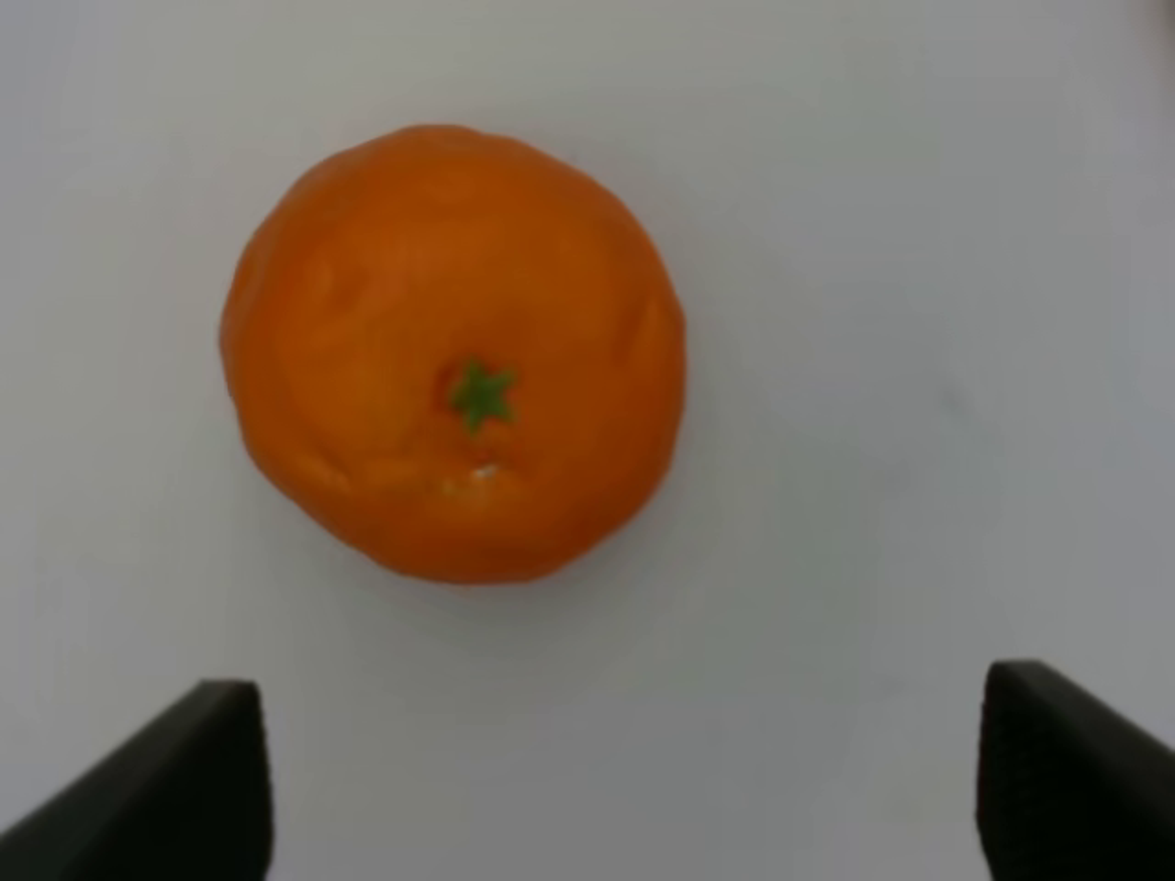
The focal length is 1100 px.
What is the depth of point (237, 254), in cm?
19.4
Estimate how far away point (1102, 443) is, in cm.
22.9
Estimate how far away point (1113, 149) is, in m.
0.21
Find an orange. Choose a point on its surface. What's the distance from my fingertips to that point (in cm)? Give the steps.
Where the fingertips would meet: at (627, 734), depth ≈ 12.0 cm
Orange: at (456, 351), depth ≈ 15.1 cm
Ahead = object depth - fingertip depth = 15.1 - 12.0 = 3.1 cm
Right of the fingertips ≈ -2.2 cm
Down from the fingertips ≈ -4.4 cm
Total distance = √(ahead² + right² + down²) = √(3.1² + (-2.2)² + (-4.4)²) = 5.8 cm
